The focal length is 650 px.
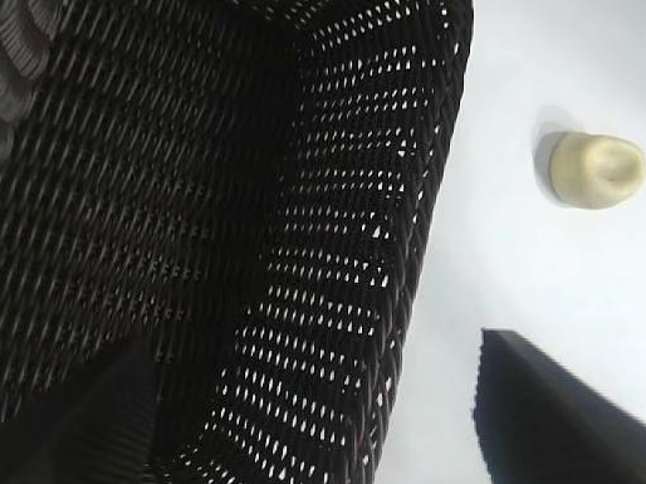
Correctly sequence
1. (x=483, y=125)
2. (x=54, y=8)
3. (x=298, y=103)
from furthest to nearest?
(x=483, y=125) > (x=298, y=103) > (x=54, y=8)

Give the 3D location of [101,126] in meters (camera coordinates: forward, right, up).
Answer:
(0.297, -0.102, 0.053)

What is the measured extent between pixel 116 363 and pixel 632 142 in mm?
443

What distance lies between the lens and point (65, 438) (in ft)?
0.253

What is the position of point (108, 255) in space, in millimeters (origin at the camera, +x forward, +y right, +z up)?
(298, -98, -6)

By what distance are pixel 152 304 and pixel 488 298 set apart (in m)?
0.225

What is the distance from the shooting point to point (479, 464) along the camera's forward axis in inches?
16.92

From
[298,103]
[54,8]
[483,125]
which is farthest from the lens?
[483,125]

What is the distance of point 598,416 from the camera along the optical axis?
9.4 cm

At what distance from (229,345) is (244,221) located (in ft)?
0.206

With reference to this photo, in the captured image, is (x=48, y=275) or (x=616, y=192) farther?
(x=616, y=192)

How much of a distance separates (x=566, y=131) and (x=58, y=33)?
34.2 centimetres

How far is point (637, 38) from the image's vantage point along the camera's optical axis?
495 mm

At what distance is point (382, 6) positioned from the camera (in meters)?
0.321

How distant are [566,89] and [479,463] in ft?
0.866

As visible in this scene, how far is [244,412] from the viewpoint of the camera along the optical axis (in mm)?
308

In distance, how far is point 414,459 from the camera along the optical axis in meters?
0.401

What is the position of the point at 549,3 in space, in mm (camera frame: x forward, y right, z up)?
(446, 157, 165)

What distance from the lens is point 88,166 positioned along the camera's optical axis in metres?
0.293

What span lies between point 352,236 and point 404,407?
0.147m

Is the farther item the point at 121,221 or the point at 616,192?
the point at 616,192

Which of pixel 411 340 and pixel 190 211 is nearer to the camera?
pixel 190 211

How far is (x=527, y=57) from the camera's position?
1.438 feet
